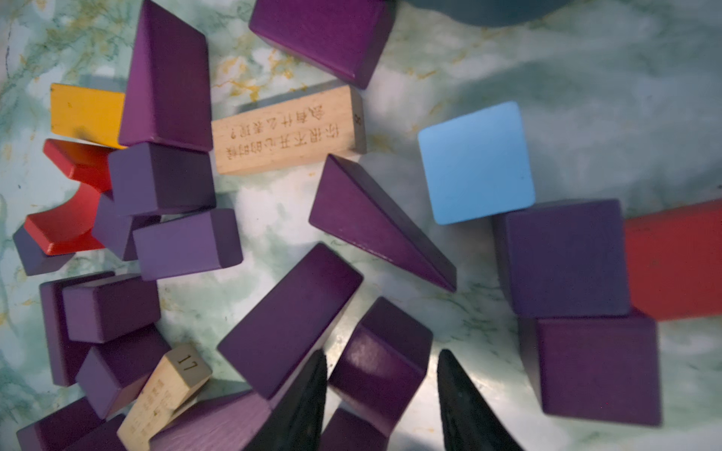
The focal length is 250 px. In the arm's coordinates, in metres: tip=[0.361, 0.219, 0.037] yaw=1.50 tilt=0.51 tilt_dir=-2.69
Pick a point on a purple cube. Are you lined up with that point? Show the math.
Purple cube: pixel (382, 359)
Where the gripper would land: (376, 364)
Offset right in the image ~ 0.004 m
Offset up in the image ~ 0.004 m
Image right, in the arm's axes = (cos(yaw), sin(yaw)) = (cos(1.50), sin(1.50)) = (0.071, 0.997)
Image up, in the arm's axes = (-sin(yaw), cos(yaw)) = (-0.997, 0.071)
Move = offset right * image right + offset up * image up = 0.004 * (0.071, 0.997) + 0.004 * (-0.997, 0.071) = (-0.004, 0.004) m
New position = tip + move = (0.361, 0.219) + (-0.004, 0.004) = (0.357, 0.223) m
Distance to move = sqrt((-0.004)**2 + 0.004**2) = 0.006 m
Lined up (within 0.02 m)? 0.006 < 0.02, so yes
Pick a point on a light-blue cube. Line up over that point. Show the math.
Light-blue cube: pixel (477, 162)
Where the gripper would land: (376, 364)
Offset right in the image ~ 0.034 m
Offset up in the image ~ 0.069 m
Image right, in the arm's axes = (cos(yaw), sin(yaw)) = (cos(1.50), sin(1.50)) = (0.071, 0.997)
Image up, in the arm's axes = (-sin(yaw), cos(yaw)) = (-0.997, 0.071)
Move = offset right * image right + offset up * image up = 0.034 * (0.071, 0.997) + 0.069 * (-0.997, 0.071) = (-0.066, 0.039) m
New position = tip + move = (0.361, 0.219) + (-0.066, 0.039) = (0.295, 0.258) m
Distance to move = sqrt((-0.066)**2 + 0.039**2) = 0.077 m
Lined up before moving (within 0.02 m)? 0.077 >= 0.02, so no
